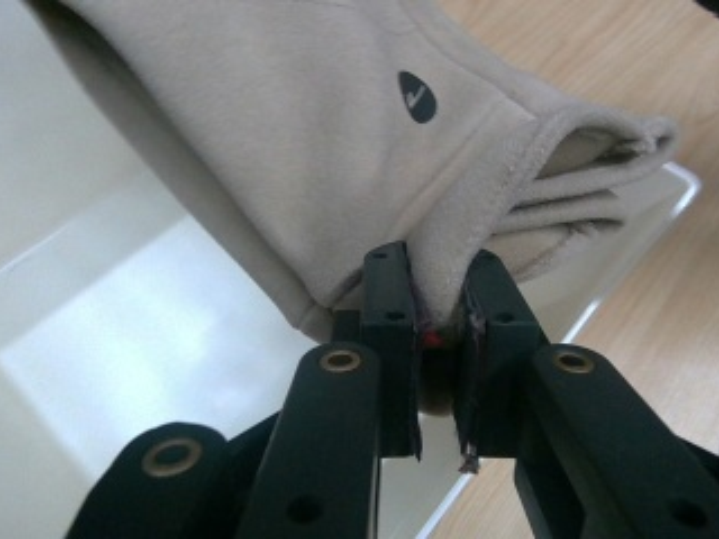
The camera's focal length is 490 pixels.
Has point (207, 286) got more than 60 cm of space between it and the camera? No.
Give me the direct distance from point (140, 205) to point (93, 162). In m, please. Approximately 0.037 m.
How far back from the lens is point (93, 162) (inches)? Approximately 12.2 in.
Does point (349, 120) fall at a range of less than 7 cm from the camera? No.
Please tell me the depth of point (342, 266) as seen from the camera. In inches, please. Approximately 5.0 in.
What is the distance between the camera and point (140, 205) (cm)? Approximately 32.7 cm.
